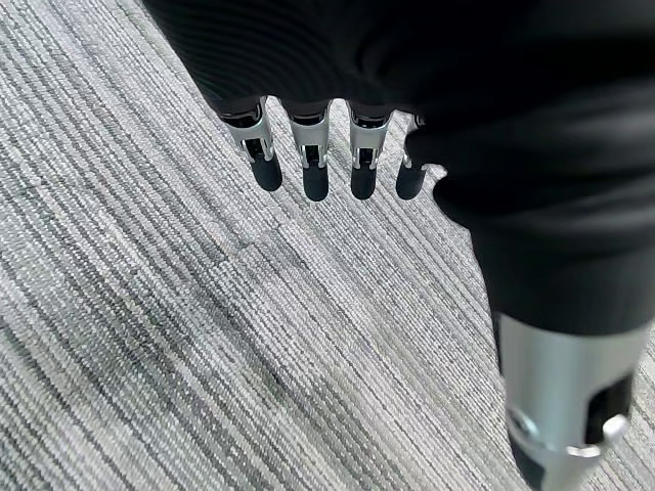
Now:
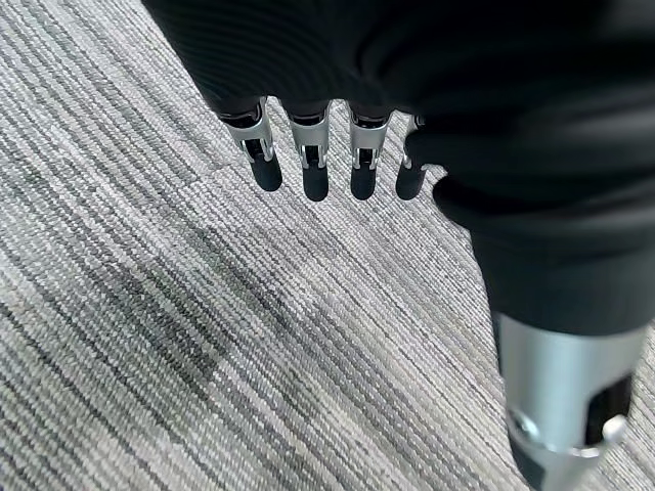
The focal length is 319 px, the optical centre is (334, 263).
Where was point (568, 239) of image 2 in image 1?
on the gripper
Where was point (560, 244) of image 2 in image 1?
on the gripper
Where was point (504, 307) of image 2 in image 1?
on the gripper
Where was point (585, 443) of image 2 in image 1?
on the gripper
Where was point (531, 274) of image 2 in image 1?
on the gripper
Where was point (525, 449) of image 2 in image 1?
on the gripper
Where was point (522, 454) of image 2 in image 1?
on the gripper
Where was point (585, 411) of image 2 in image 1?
on the gripper
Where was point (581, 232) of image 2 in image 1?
on the gripper
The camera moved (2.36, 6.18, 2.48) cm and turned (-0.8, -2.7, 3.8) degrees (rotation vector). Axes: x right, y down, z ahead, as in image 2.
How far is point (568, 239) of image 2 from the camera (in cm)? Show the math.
Match in image 1: it moves with the camera, so can't triangulate
Estimated depth ≈ 5.0 cm
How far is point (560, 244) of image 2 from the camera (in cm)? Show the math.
Match in image 1: it moves with the camera, so can't triangulate
Estimated depth ≈ 5.2 cm
